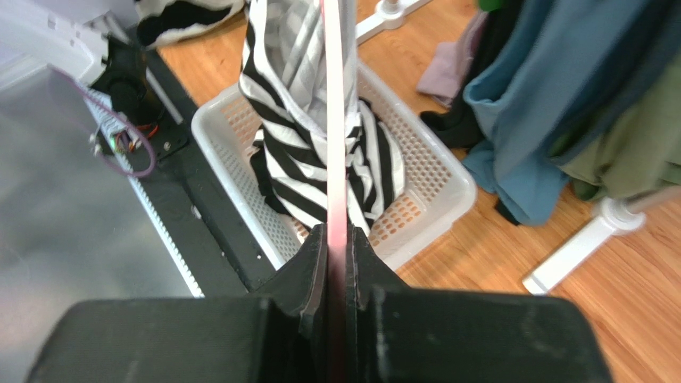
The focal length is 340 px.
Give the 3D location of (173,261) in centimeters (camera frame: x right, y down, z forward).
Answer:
(-24.9, 11.0, 52.2)

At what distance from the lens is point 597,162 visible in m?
0.404

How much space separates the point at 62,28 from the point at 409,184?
52.1 centimetres

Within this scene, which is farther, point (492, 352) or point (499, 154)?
point (499, 154)

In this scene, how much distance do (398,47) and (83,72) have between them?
0.520 meters

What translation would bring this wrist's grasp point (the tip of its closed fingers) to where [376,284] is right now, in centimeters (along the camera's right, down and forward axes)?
(1.0, 0.5, -6.7)

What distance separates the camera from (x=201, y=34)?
2.305ft

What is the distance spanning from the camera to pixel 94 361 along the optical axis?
30 millimetres

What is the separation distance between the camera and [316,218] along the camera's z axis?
1.540 feet

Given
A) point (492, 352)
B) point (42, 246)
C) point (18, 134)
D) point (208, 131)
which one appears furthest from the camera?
point (18, 134)

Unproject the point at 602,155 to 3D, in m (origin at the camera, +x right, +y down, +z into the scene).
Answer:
(0.304, -0.040, 0.388)

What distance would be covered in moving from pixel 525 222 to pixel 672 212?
0.732 ft

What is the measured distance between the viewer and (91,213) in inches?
22.17

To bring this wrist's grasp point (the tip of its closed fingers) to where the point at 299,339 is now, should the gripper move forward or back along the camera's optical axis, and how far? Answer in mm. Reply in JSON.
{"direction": "back", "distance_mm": 98}

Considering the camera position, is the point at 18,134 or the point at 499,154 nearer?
the point at 499,154

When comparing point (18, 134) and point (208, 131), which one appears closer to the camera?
point (208, 131)

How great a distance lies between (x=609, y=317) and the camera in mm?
461

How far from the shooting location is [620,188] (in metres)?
0.391

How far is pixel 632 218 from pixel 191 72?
0.775 m

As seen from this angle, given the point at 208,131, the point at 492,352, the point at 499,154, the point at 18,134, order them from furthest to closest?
1. the point at 18,134
2. the point at 208,131
3. the point at 499,154
4. the point at 492,352

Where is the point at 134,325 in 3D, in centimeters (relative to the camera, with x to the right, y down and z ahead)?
(-1.9, 1.3, 3.2)

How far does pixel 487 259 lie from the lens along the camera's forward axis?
500 millimetres

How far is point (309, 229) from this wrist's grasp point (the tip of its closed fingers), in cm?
35.3

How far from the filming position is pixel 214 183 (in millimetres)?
569

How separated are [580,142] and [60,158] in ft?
2.615

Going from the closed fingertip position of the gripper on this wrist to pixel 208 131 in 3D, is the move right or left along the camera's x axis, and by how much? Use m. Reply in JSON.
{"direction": "left", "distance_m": 0.187}

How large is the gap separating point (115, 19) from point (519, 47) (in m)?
0.827
